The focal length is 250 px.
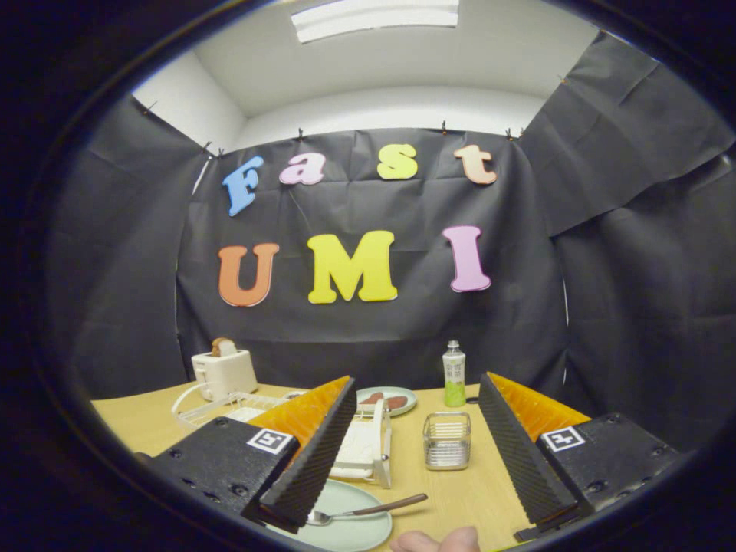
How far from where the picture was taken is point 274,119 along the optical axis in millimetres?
1215

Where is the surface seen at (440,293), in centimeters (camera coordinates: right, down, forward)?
(27.4, 7.6, 91.0)

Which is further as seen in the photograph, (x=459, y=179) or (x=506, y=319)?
(x=459, y=179)

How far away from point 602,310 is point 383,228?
0.943 m

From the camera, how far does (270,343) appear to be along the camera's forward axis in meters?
0.919

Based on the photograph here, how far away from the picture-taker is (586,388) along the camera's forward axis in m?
0.564

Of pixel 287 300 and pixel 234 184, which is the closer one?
pixel 287 300

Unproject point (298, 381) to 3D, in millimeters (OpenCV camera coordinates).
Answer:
(-298, 470, 875)

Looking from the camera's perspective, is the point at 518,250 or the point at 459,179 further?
the point at 459,179

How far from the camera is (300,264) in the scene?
0.981m

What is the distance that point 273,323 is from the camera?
0.936 m

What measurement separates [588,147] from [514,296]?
82.2 cm

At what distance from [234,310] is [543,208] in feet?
4.935

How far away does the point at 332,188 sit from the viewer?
1034mm

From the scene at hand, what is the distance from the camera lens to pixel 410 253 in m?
0.969

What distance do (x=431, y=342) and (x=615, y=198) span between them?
3.080 feet

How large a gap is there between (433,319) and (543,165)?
102.3cm

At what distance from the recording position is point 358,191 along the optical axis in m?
1.031

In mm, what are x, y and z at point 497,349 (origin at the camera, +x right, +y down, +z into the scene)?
(497, 334, 831)

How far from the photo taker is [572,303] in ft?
2.456

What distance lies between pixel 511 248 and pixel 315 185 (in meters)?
0.924
